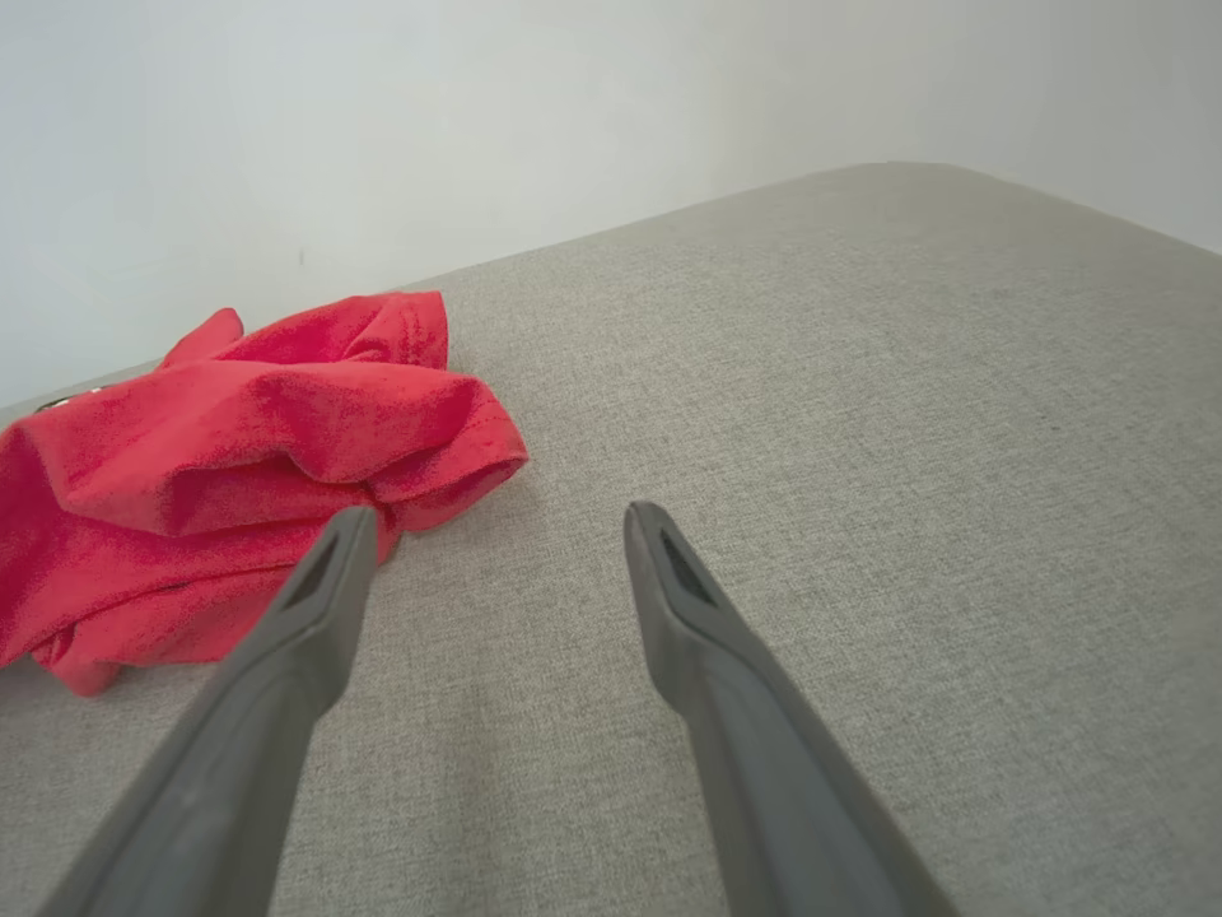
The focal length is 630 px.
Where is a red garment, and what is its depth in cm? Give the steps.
Pixel: (98, 555)
Edge pixels: (15, 423), (146, 665)
Apparent span = √((146 − 15)² + (665 − 423)²) = 275 px
True span ≈ 7.6 cm
Depth = focal length × true span / apparent span = 630 × 7.6 / 275 = 17.4 cm
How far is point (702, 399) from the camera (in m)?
0.24
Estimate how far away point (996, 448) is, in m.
0.19
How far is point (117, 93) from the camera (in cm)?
47.6
